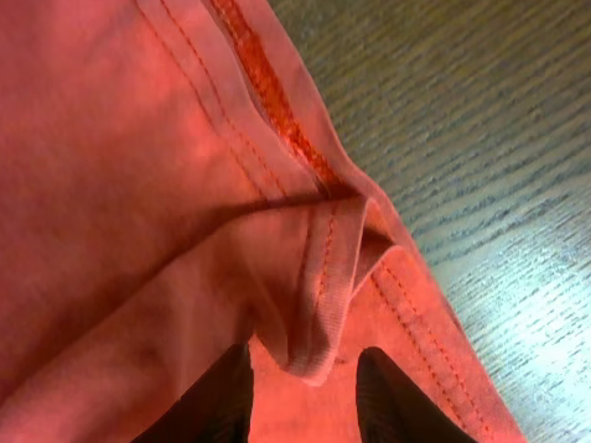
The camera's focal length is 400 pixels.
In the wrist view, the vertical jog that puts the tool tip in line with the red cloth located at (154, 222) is 1.9 cm up.
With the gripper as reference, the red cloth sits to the left.
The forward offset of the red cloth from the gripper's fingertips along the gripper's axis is 3.9 cm.
